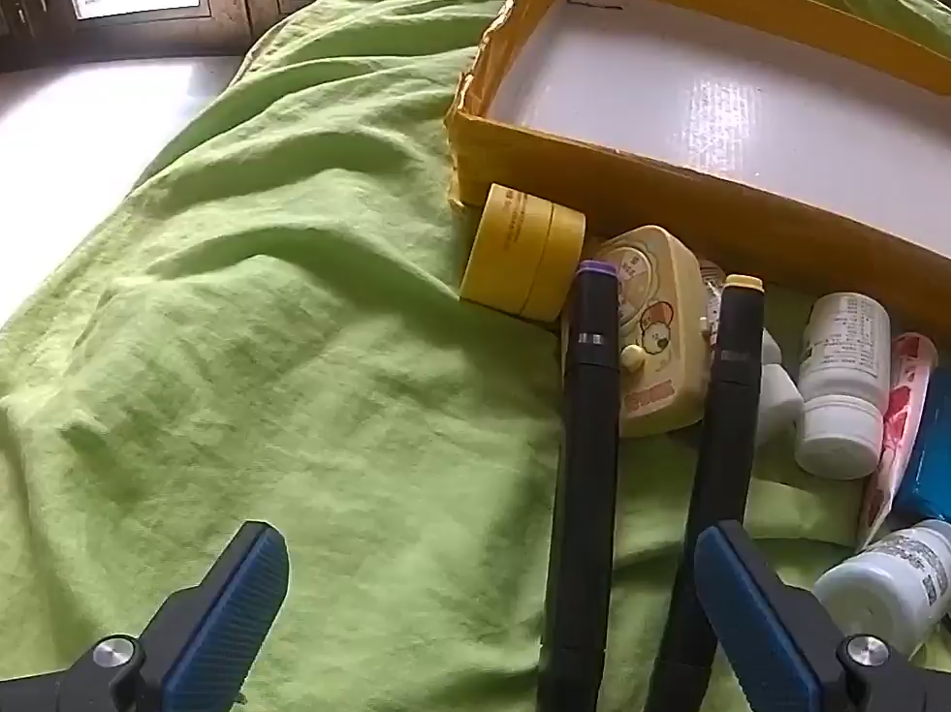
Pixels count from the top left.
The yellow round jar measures 32 mm across.
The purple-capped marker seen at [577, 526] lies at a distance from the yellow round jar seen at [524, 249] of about 84 mm.
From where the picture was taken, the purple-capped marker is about 141 mm away.
